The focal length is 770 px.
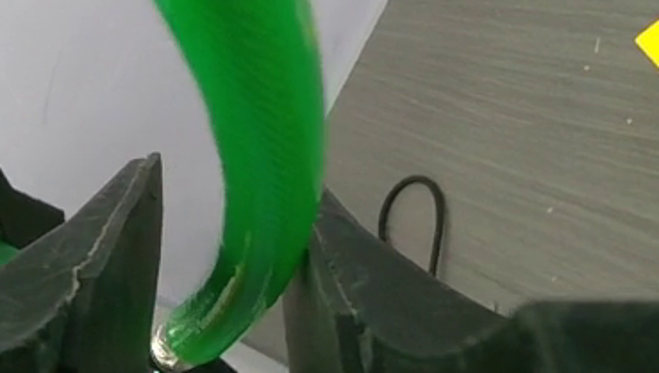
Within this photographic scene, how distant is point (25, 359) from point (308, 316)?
0.168 feet

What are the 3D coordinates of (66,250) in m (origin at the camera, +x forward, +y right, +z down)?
(0.097, -0.034, 0.008)

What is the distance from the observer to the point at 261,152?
8.7cm

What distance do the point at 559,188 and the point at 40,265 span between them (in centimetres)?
46.2

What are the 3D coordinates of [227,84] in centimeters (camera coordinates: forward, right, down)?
(7.8, -1.1, -1.0)

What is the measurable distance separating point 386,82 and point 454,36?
0.245 feet

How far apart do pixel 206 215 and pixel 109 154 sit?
124mm

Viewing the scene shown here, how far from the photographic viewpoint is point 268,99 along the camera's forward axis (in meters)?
0.081

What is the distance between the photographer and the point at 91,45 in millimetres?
664

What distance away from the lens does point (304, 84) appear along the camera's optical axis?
82mm

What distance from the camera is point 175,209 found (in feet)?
2.490

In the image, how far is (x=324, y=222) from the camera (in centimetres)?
11.2

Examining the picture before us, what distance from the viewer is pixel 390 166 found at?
639mm

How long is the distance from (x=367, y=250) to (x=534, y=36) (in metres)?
0.514

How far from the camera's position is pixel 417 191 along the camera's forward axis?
0.606 metres

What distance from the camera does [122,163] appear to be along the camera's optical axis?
713mm

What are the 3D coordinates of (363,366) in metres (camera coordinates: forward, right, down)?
(0.069, 0.003, 0.015)

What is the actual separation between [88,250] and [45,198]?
24.71 inches
